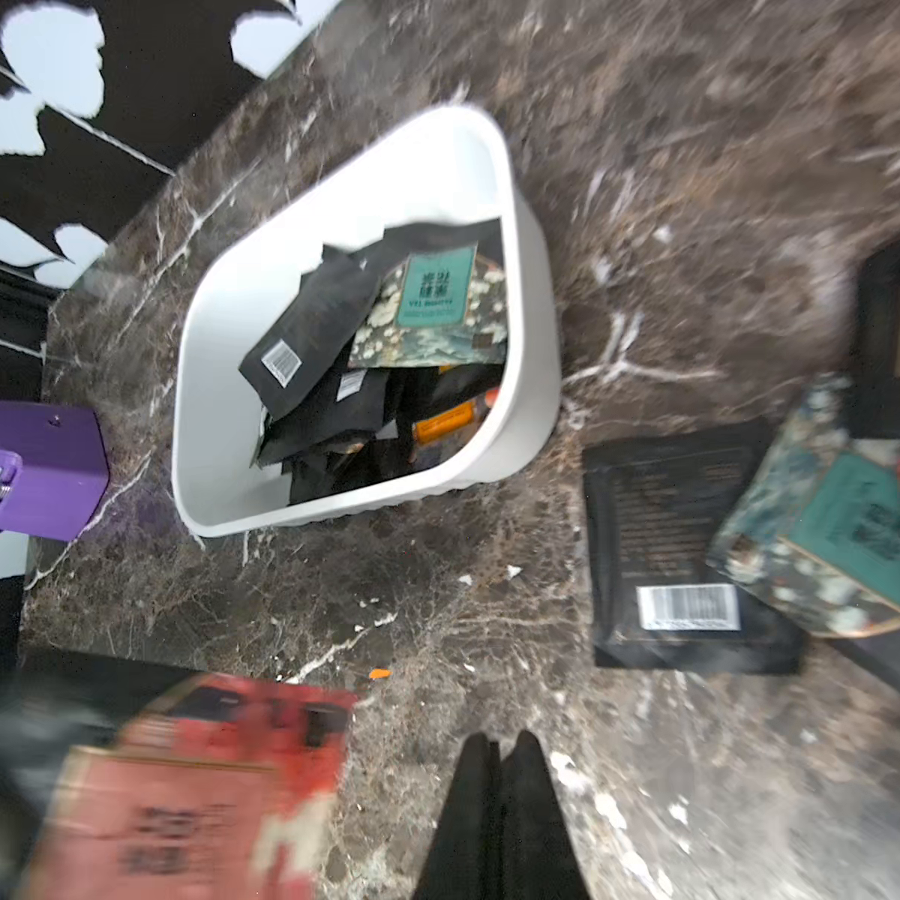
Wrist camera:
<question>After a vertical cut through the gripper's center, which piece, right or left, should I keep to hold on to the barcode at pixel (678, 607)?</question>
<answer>right</answer>
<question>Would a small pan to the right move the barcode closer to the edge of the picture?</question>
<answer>no</answer>
